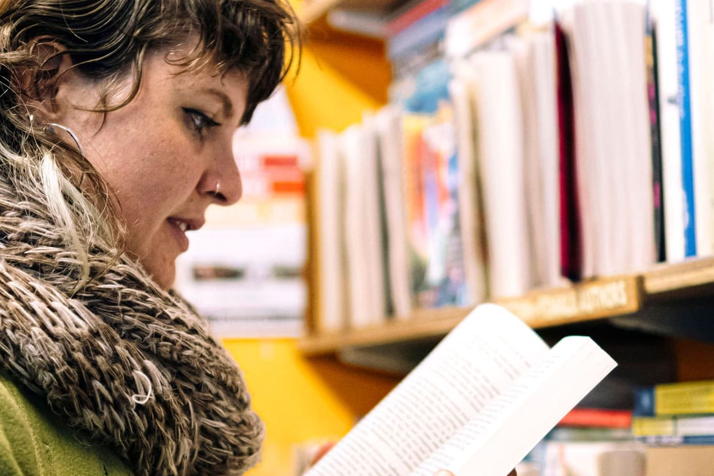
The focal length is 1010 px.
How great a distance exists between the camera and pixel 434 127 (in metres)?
1.40

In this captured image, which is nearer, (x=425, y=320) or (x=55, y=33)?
(x=55, y=33)

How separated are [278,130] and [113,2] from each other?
97 centimetres

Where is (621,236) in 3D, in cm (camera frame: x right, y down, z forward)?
(26, 0, 99)

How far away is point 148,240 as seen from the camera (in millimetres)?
866

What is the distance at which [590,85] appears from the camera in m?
1.02

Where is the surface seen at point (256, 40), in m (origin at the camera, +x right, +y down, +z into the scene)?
(-0.09, -0.18, 0.91)

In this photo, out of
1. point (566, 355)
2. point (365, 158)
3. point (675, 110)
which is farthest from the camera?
point (365, 158)

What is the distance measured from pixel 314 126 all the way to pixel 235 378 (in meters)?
1.02

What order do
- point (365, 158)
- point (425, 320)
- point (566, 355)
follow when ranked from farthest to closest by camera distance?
point (365, 158), point (425, 320), point (566, 355)

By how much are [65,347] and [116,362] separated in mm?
53

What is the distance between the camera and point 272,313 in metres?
1.75

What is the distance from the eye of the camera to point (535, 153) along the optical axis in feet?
3.67

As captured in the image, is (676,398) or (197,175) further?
(676,398)

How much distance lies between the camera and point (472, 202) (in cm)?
123

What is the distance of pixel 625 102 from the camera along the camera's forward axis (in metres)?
0.98

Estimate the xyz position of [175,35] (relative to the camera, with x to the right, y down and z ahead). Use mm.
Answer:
(-151, -169, 837)

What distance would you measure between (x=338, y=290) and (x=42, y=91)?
90cm

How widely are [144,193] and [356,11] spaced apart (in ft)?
3.50

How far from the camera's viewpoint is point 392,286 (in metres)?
1.50

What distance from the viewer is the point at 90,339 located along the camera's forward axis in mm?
706

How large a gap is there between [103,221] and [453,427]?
347 millimetres

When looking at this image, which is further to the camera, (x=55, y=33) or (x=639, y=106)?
(x=639, y=106)
